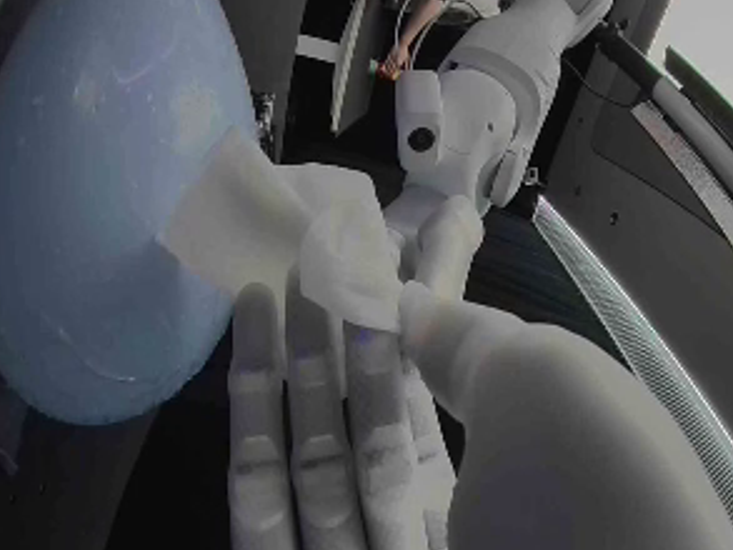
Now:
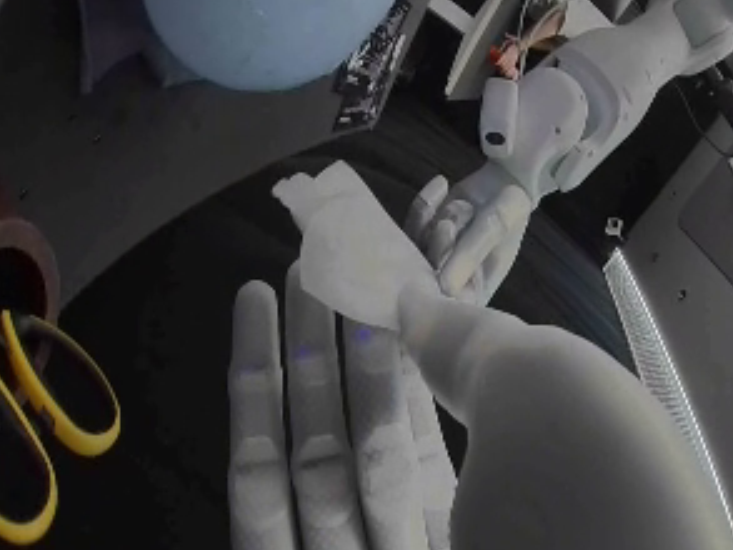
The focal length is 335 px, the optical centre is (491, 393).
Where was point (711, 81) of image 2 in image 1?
[597, 33]
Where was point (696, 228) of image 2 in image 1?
[610, 148]
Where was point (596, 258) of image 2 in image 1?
[523, 214]
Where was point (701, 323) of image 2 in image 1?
[639, 239]
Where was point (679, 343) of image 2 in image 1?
[622, 266]
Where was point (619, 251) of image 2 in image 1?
[542, 197]
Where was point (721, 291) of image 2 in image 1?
[650, 201]
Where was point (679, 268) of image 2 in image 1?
[604, 193]
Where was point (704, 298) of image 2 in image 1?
[635, 214]
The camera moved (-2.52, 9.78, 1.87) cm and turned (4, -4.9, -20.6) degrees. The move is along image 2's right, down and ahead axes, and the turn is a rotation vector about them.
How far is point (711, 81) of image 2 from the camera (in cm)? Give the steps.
Same point in image 1: (597, 33)
Lens distortion: too large to triangulate
Depth ≈ 50.5 cm
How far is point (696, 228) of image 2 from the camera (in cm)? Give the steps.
Same point in image 1: (610, 148)
Lens distortion: too large to triangulate
Depth ≈ 193.0 cm
